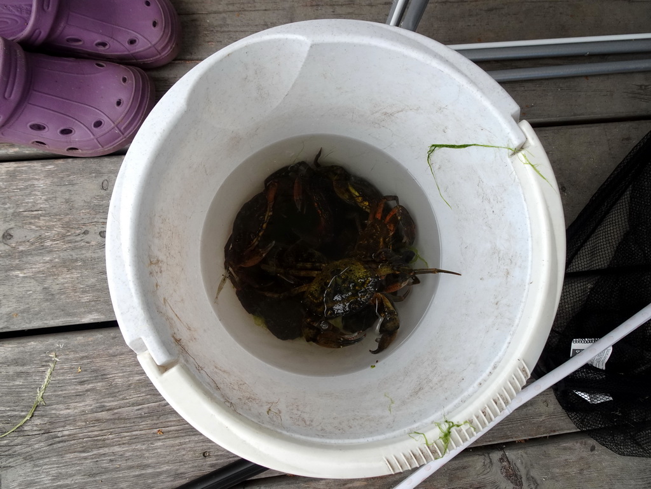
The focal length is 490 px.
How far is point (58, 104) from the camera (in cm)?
41.9
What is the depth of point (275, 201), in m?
0.434
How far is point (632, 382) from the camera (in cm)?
38.5
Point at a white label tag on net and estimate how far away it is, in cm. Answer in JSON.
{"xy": [594, 363], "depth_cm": 41.3}
